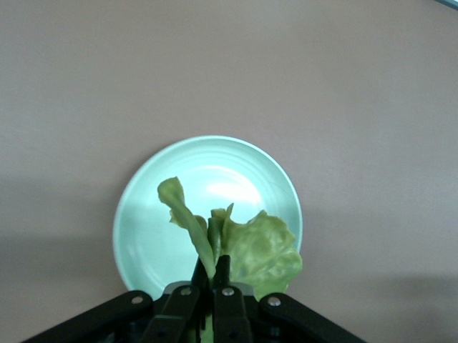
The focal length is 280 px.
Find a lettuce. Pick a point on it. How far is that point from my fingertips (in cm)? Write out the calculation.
Where the fingertips would meet: pixel (213, 279), depth ≈ 16.4 cm
Lettuce: pixel (266, 261), depth ≈ 15.2 cm
Ahead = object depth - fingertip depth = 15.2 - 16.4 = -1.2 cm
Right of the fingertips ≈ 3.0 cm
Down from the fingertips ≈ -1.5 cm
Total distance = √(ahead² + right² + down²) = √((-1.2)² + 3.0² + (-1.5)²) = 3.6 cm
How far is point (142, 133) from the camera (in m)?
0.284
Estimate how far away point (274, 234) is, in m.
0.153
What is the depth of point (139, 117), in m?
0.283
